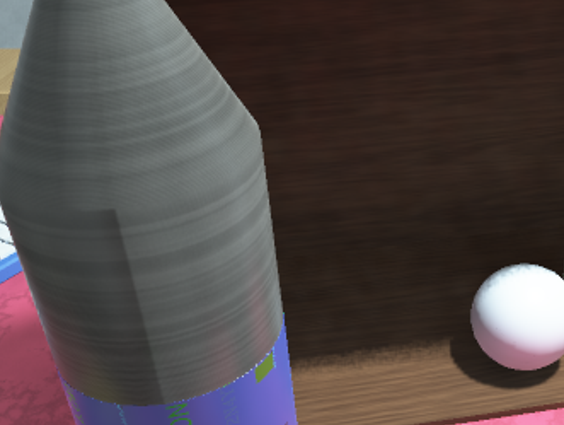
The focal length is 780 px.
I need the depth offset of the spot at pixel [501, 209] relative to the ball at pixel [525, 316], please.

About 173 mm.

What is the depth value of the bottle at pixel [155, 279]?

About 246 mm.

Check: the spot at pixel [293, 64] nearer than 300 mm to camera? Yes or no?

No.

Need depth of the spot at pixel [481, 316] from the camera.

About 460 mm.

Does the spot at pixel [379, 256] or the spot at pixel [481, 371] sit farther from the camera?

The spot at pixel [379, 256].

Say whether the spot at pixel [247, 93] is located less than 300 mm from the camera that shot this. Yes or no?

No.

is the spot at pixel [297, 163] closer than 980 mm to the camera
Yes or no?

Yes.

